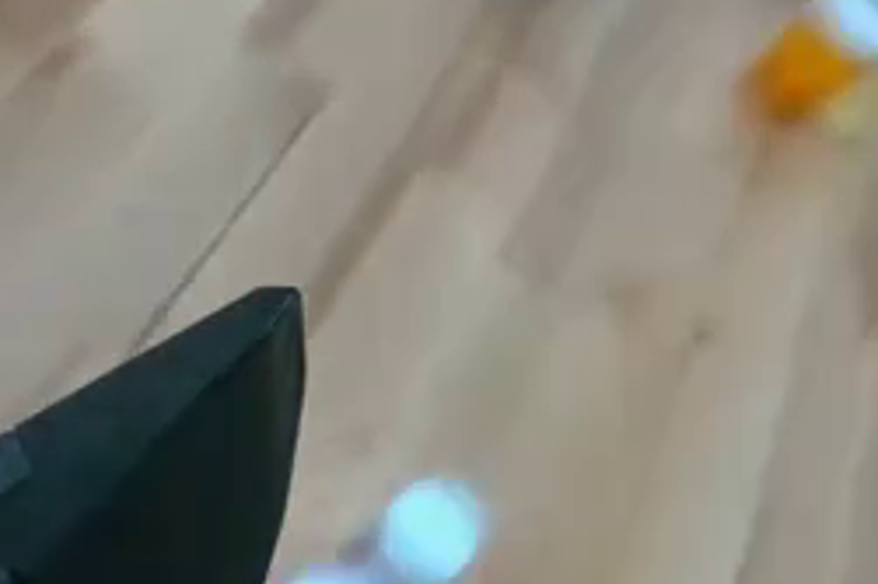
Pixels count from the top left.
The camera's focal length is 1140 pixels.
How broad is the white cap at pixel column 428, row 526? The white cap at pixel column 428, row 526 is approximately 1.2 inches in width.
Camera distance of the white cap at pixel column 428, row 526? The depth of the white cap at pixel column 428, row 526 is 11.9 inches.
